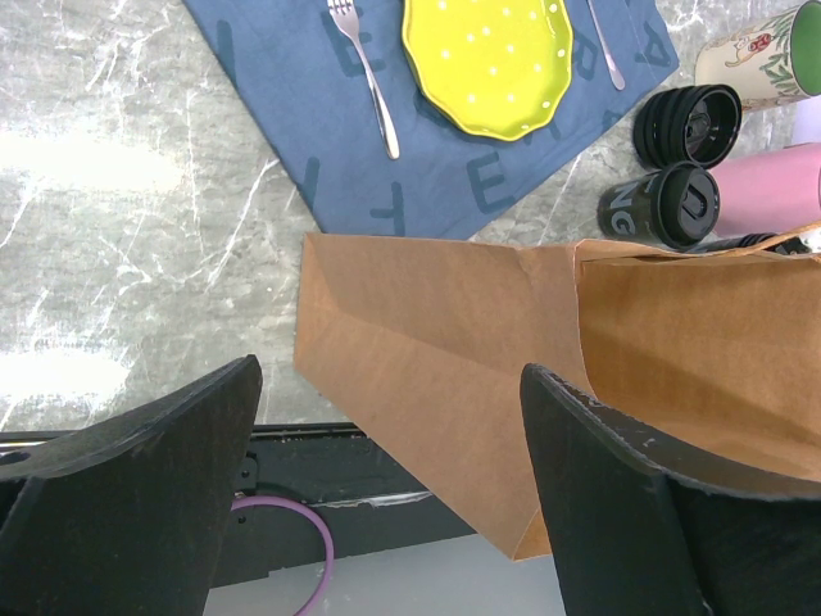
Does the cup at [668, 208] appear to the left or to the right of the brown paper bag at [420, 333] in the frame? right
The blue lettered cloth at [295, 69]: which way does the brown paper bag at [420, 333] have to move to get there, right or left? left
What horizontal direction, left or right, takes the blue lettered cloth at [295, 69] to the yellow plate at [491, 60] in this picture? right
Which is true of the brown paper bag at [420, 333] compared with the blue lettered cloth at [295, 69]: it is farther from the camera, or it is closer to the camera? closer
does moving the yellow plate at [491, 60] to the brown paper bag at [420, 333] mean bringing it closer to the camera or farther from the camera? closer
